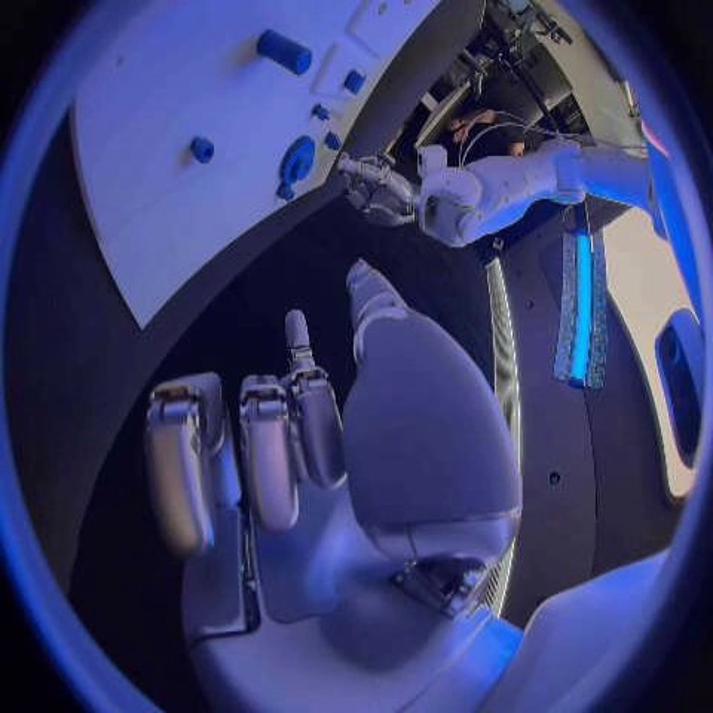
**Question:** Quick one: depth of point (220, 230)? Answer in centimeters.
**Answer:** 19.2 centimetres

**Question:** Is it the case that point (337, 181) lies farther from the camera than point (199, 217)? (Y/N)
**Answer:** Y

**Question:** Estimate the real-world distance between point (220, 230) and point (199, 217). Answer in centimeters.
**Answer:** 4.8 centimetres

**Question:** Would you say point (219, 195) is behind point (326, 167), depth-wise, from the camera's view? (Y/N)
**Answer:** N

**Question:** I'd like the distance from the camera to point (242, 223). Answer in centimeters.
**Answer:** 22.5 centimetres

**Question:** How far does the camera sit from point (247, 254)? Answer in centimeters.
**Answer:** 31.4 centimetres

